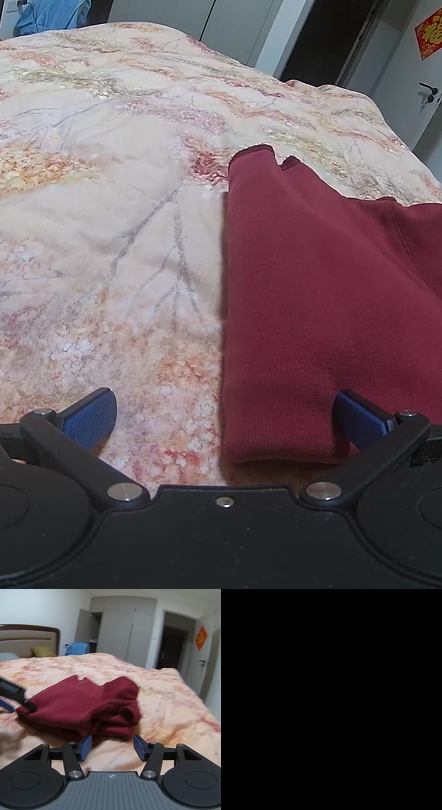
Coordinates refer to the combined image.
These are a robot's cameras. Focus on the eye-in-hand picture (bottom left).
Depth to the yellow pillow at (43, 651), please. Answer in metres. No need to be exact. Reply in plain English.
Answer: The distance from the camera to the yellow pillow at (43, 651) is 1.7 m.
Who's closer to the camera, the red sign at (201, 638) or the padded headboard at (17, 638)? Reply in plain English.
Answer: Looking at the red sign at (201, 638) and the padded headboard at (17, 638), the camera sits closer to the padded headboard.
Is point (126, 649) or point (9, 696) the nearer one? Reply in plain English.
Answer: When point (126, 649) and point (9, 696) are compared by distance to the camera, the closer is point (9, 696).
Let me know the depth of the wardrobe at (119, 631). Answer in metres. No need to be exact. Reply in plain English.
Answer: The photo places the wardrobe at (119, 631) at a depth of 2.8 m.
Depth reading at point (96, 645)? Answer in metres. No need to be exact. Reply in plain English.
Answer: The range from the camera to point (96, 645) is 3.2 m.
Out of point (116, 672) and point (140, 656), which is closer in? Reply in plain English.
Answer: Of point (116, 672) and point (140, 656), the one in front from the camera's view is point (116, 672).
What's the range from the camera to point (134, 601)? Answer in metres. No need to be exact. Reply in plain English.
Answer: From the lens, point (134, 601) is about 2.4 m away.
